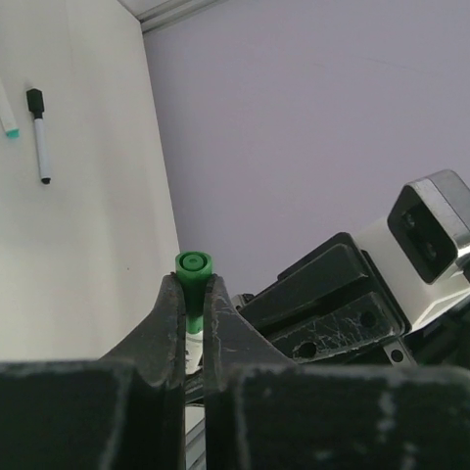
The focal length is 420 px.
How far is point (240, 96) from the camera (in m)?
0.747
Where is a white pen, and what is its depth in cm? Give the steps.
Pixel: (33, 93)
Edge pixels: (33, 88), (45, 184)
Size in pixels = sqrt((45 - 33)**2 + (184 - 88)**2) = 97 px
Physical size ~ 10.5 cm
Depth = focal length * physical size / size in pixels = 420 * 10.5 / 97 = 45.5 cm
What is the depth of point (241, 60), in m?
0.748
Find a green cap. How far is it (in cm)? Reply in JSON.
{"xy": [195, 268], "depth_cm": 13.7}
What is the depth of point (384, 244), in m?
0.221
